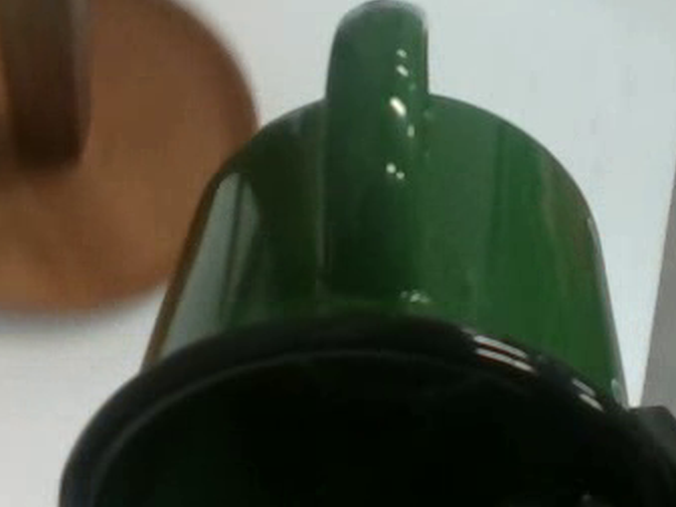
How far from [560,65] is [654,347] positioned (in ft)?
2.231

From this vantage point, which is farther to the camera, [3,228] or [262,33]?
[262,33]

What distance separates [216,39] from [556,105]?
0.484 ft

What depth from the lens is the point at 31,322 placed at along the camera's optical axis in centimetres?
45.0

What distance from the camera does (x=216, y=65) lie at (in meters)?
0.498

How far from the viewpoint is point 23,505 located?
428mm

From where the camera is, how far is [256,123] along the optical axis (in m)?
0.491

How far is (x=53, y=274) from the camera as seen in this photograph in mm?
451

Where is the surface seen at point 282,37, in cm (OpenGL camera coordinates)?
(-2.3, 9.1, -51.3)

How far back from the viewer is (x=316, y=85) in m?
0.508

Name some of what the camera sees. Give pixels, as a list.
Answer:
- green mug (395, 298)

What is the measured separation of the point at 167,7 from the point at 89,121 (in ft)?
0.222

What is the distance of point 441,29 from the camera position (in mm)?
530

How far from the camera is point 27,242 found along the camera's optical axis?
453mm

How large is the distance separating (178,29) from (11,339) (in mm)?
142

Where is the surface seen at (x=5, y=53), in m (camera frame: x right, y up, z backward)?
(-0.104, 0.063, -0.394)
